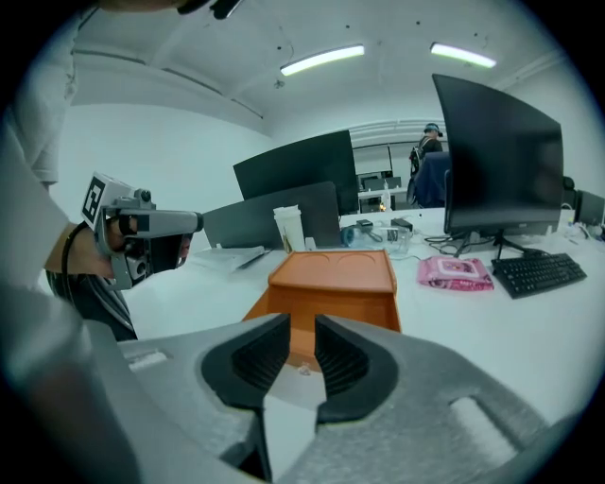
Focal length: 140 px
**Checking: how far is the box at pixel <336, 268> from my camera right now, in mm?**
298 millimeters from the camera.

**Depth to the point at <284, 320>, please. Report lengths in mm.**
It's about 94 millimeters away.

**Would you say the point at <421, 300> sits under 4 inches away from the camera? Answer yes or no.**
no

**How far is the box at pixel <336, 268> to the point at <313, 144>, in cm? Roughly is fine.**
Best guess: 56 centimeters.

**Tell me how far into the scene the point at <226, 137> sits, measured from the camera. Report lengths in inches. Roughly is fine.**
Somewhere near 74 inches.

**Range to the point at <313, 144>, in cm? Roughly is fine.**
The camera is 56 centimeters from the point at <313, 144>.

